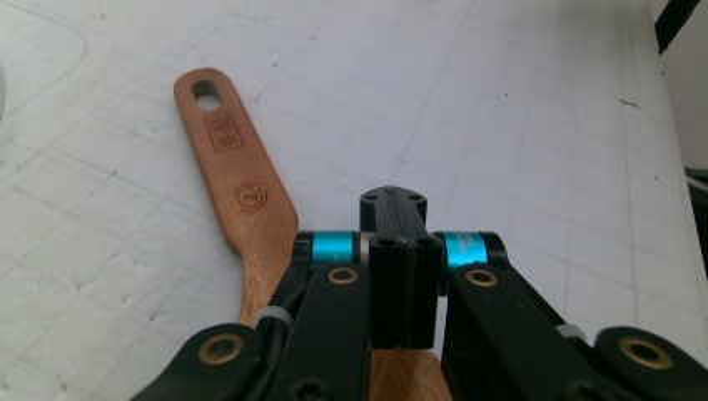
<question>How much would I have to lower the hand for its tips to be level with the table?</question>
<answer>17 millimetres</answer>
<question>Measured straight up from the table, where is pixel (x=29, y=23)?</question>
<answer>0 millimetres</answer>
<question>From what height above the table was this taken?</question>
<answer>114 millimetres</answer>
